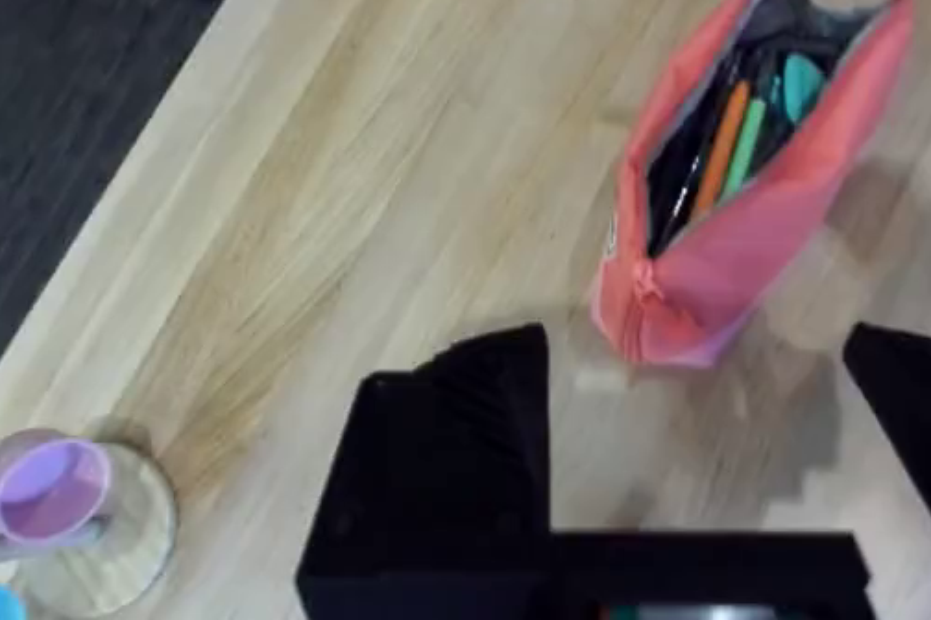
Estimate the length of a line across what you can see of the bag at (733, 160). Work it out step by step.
Real span ≈ 22.1 cm
Edges: (623, 354), (820, 10)
Apparent span = √((820 − 623)² + (354 − 10)²) = 396 px
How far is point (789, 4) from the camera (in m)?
0.375
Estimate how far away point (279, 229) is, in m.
0.431
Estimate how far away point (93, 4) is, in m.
1.497
